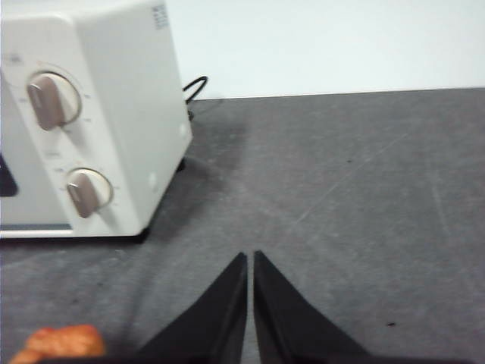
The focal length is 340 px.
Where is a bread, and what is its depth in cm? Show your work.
Location: (60, 346)
Edge pixels: (22, 347), (102, 338)
Span in the image = √((102 − 22)² + (347 − 338)²) = 81 px
True span ≈ 4.8 cm
Distance = focal length × true span / span in the image = 340 × 4.8 / 81 = 20.1 cm
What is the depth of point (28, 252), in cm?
33.5
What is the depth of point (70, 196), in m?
0.264
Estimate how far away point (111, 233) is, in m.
0.304
